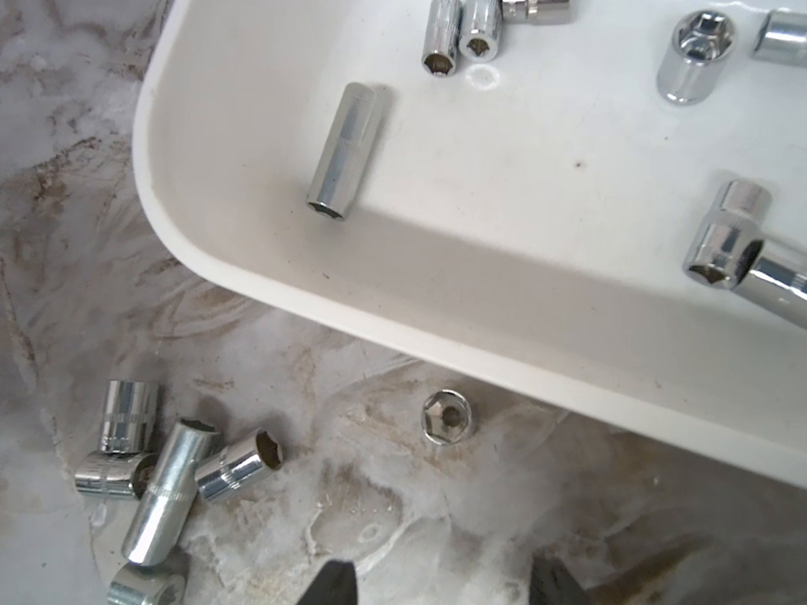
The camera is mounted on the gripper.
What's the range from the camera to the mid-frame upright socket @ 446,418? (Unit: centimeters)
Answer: 16.6
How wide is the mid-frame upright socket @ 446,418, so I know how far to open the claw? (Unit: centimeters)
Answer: 1.9
